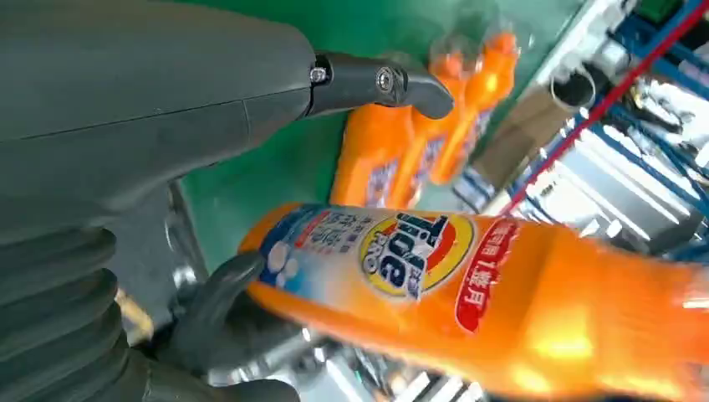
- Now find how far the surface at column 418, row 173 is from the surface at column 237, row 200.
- 262 millimetres.
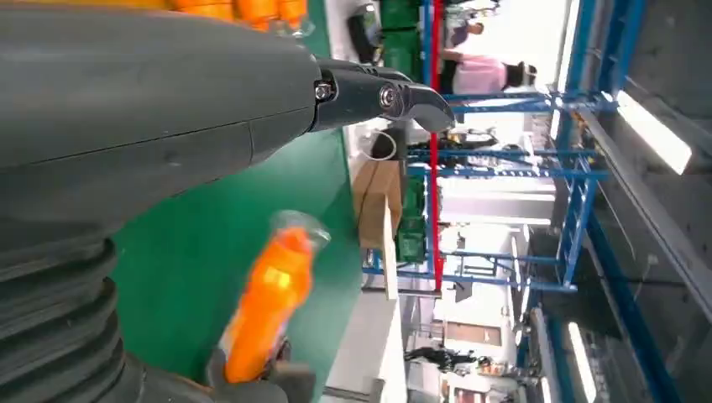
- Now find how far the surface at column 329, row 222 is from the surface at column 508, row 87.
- 2223 millimetres.
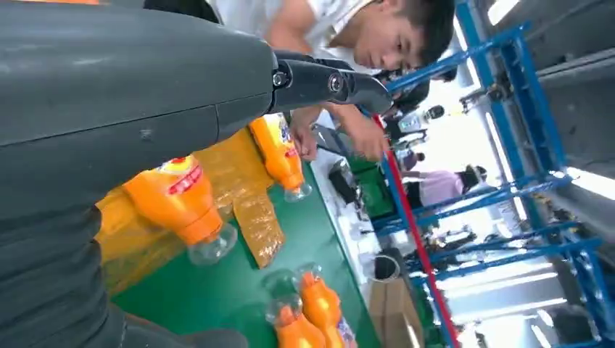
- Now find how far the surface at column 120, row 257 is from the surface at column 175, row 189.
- 86 millimetres.
